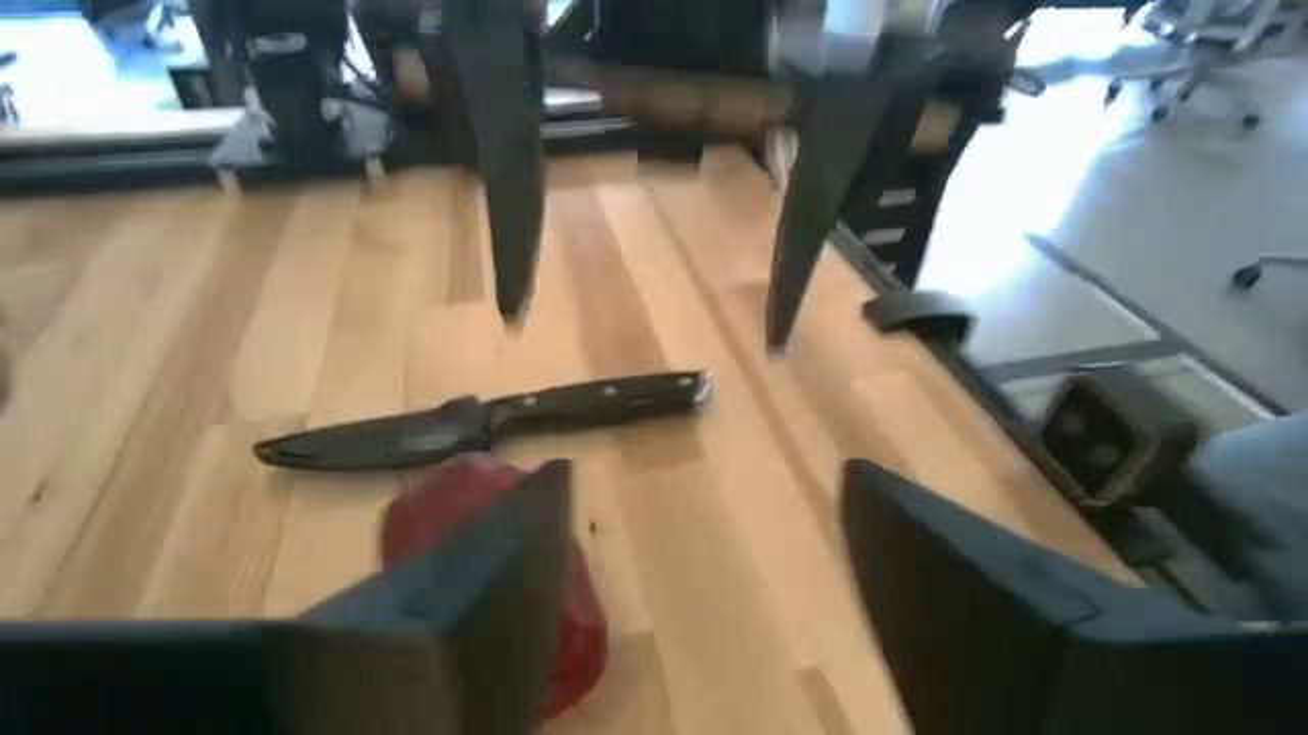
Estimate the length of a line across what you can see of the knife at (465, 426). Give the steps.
Physical span ≈ 19.3 cm
Edges: (273, 465), (708, 377)
Apparent span = sqrt((708 - 273)^2 + (465 - 377)^2) = 444 px
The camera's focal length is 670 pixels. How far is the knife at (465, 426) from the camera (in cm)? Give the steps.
Distance from the camera = focal length * physical span / apparent span = 670 * 19.3 / 444 = 29.1 cm
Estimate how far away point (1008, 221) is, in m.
2.349
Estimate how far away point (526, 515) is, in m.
0.082
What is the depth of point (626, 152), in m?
0.576
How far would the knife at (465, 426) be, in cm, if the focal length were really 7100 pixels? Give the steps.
Distance from the camera = focal length * physical span / apparent span = 7100 * 19.3 / 444 = 308.6 cm
